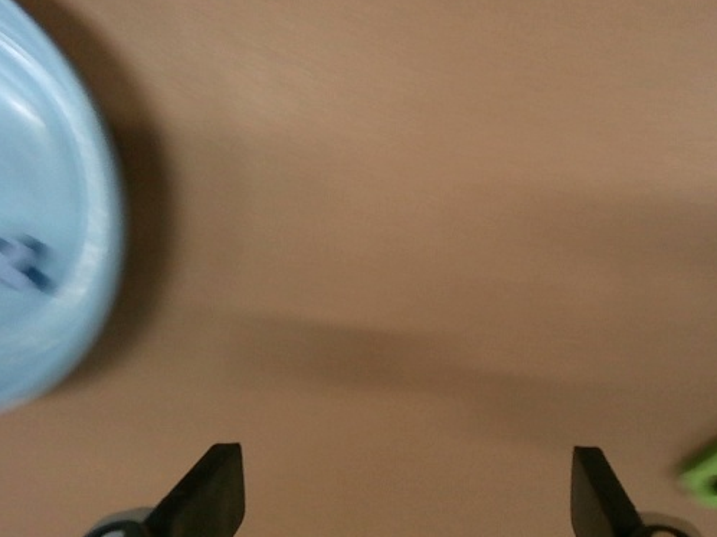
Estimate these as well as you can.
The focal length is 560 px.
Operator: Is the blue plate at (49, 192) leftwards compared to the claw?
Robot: yes
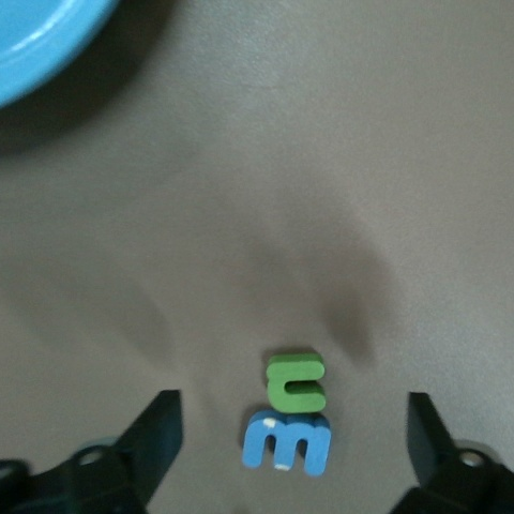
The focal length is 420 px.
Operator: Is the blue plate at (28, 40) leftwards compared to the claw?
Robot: yes
